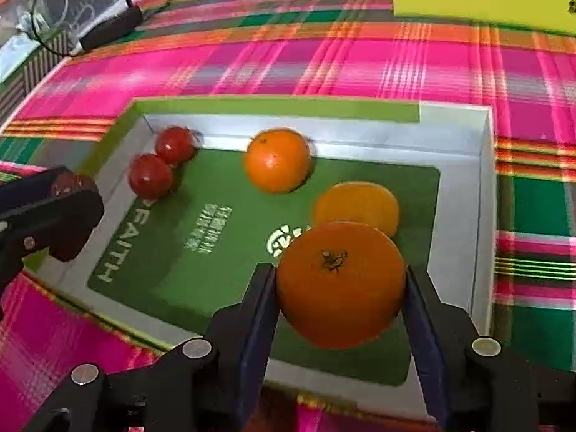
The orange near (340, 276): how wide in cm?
About 3.8 cm.
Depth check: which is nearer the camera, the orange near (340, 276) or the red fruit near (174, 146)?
The orange.
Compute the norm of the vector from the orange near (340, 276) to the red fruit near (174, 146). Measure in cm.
About 17.4 cm.
